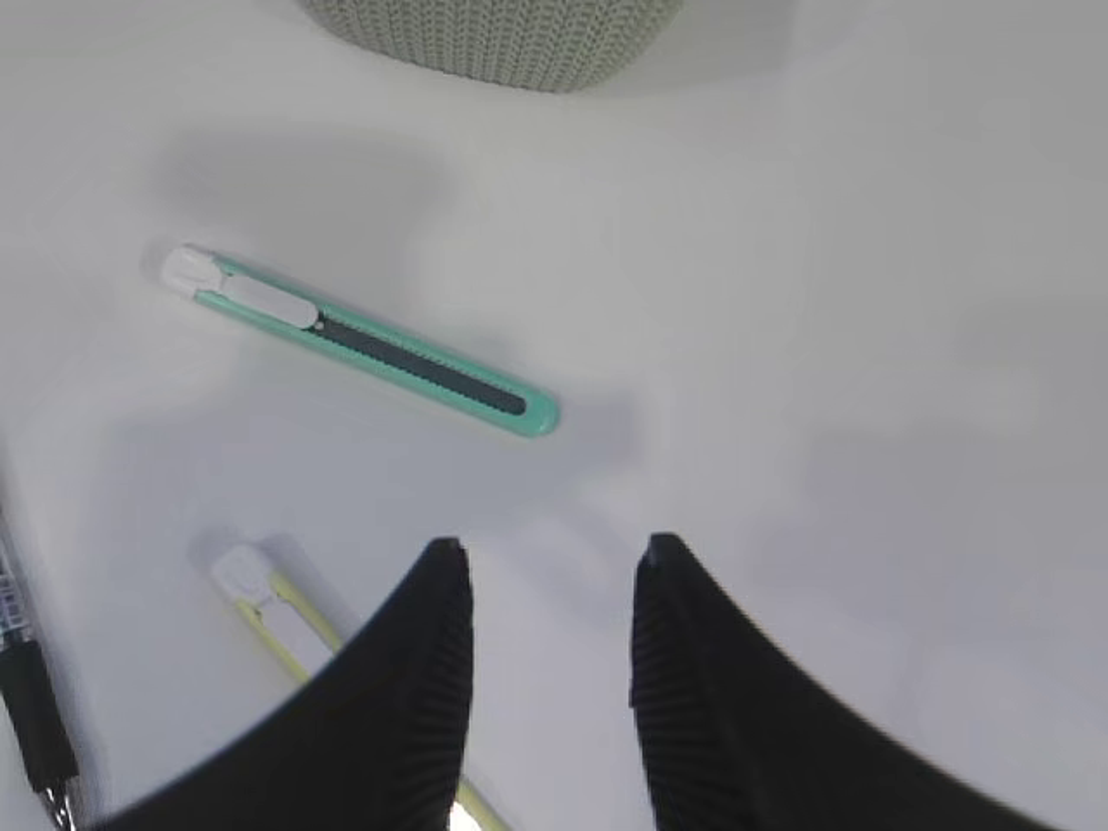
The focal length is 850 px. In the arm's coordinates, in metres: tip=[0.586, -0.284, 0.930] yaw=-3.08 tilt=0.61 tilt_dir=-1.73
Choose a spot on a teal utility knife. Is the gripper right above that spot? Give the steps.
Teal utility knife: at (220, 284)
Where the gripper would land: (467, 541)
Error right in the picture ≈ -0.076 m
Error up in the picture ≈ 0.079 m
Picture right, in the arm's axes = (cos(yaw), sin(yaw)) = (cos(-3.08), sin(-3.08)) = (-0.998, -0.062)
Picture up, in the arm's axes = (-sin(yaw), cos(yaw)) = (0.062, -0.998)
Move = error right × picture right + error up × picture up = -0.076 × (-0.998, -0.062) + 0.079 × (0.062, -0.998) = (0.081, -0.074) m
Target = tip + move = (0.586, -0.284) + (0.081, -0.074) = (0.667, -0.358) m
Length of the move = √(0.081² + (-0.074)²) = 0.110 m
Lined up (within 0.02 m)? 0.110 ≥ 0.02, so no
